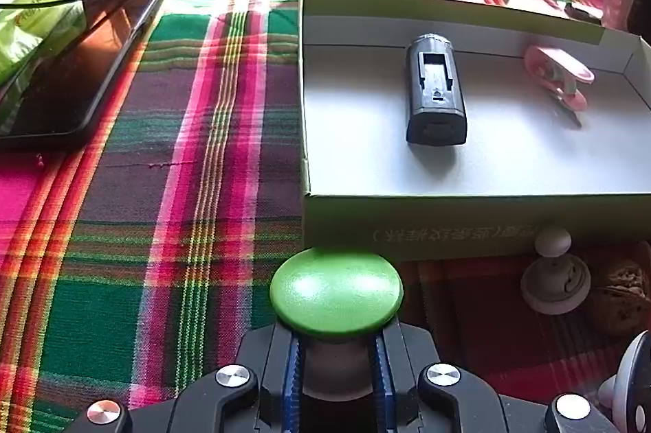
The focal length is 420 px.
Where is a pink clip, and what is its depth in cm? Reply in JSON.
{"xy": [554, 67], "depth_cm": 21.5}
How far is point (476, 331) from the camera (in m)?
0.132
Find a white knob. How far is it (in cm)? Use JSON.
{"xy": [554, 241], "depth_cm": 12.2}
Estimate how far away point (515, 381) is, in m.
0.119
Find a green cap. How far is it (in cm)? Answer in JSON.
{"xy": [325, 294], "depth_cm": 10.0}
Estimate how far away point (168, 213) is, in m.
0.155
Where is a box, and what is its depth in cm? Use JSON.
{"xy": [645, 163], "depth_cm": 19.4}
